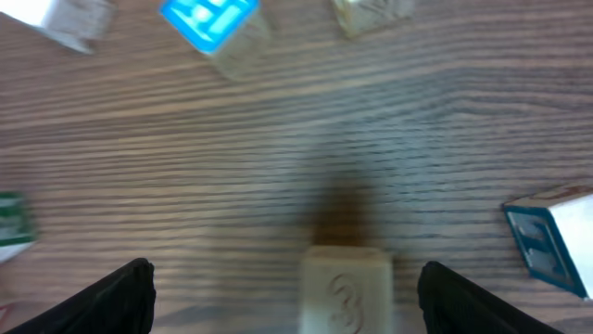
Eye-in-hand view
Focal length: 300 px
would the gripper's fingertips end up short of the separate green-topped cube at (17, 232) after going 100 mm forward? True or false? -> false
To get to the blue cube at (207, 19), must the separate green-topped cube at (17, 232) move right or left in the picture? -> right
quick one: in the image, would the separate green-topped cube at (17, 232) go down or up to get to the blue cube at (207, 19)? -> up
